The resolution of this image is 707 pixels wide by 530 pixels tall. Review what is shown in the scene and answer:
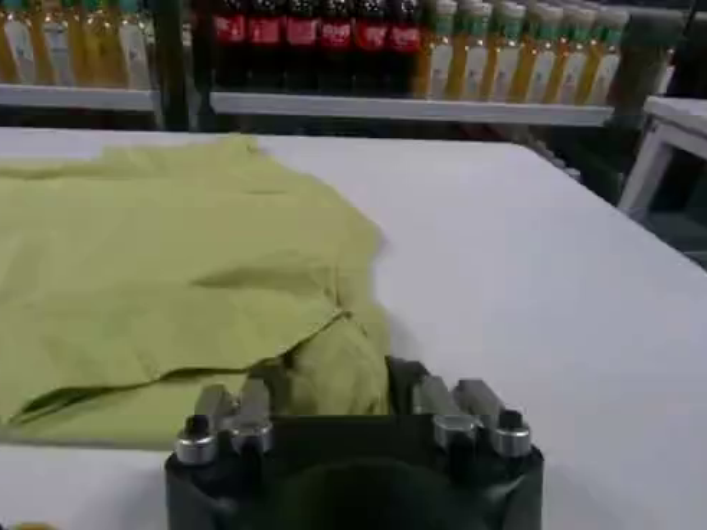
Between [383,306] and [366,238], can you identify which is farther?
[366,238]

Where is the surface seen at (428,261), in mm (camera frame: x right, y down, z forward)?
(52, -2, 341)

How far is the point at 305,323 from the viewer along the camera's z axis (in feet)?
0.81

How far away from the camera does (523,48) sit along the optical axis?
1.03m

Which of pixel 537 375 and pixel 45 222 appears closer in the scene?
pixel 537 375

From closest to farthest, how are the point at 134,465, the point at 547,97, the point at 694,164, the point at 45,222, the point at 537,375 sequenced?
the point at 134,465
the point at 537,375
the point at 45,222
the point at 547,97
the point at 694,164

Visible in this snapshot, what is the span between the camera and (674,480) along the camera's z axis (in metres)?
0.20

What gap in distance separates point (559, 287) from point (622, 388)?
3.68 inches

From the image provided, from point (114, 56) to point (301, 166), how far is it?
0.71 metres

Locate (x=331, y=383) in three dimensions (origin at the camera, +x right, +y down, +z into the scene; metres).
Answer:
(-0.010, 0.053, 0.213)

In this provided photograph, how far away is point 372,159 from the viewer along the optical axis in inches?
20.25

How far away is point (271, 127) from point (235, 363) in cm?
108.0

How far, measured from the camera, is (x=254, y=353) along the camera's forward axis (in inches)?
9.01

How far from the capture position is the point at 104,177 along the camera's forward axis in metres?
0.42

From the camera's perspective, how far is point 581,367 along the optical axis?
25.8 centimetres

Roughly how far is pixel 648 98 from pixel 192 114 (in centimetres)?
89.7

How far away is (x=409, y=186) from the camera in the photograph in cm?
45.9

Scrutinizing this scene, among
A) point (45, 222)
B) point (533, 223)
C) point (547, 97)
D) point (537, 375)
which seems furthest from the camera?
point (547, 97)

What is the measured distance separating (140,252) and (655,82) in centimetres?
109.0

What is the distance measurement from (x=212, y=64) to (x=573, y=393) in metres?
0.95

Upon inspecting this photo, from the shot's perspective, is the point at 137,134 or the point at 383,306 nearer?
the point at 383,306

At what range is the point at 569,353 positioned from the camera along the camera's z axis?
26.8 centimetres

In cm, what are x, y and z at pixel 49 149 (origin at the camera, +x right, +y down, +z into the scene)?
(-30.5, -11.6, 46.1)
